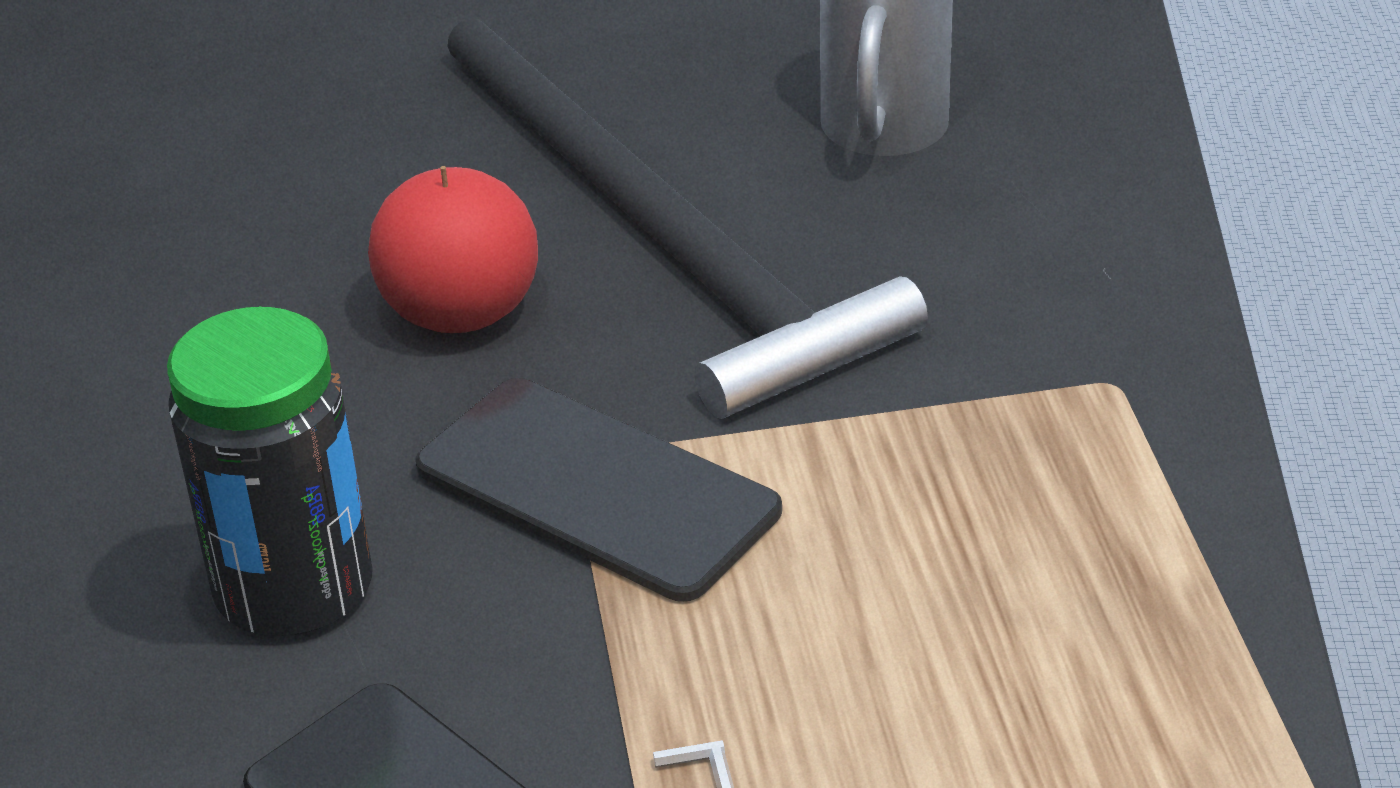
Operator: What is the depth value of the jar at (269, 470) (centimeters)?
Robot: 92.0 cm.
Operator: Along the viewing direction, how far away is the mug at (885, 73) (centimeters)?
Robot: 120.3 cm, roughly.
Operator: Distance from the phone at (601, 488) to the jar at (269, 470) (centimeters)?
Robot: Around 16.5 cm, point to point.
Operator: Can you tell if the spot at (106, 68) is more than 300 cm away from the camera? Yes or no?
Robot: no
Operator: The phone at (601, 488) or the spot at (809, 7): which one is nearer the camera?
Robot: That's the phone at (601, 488).
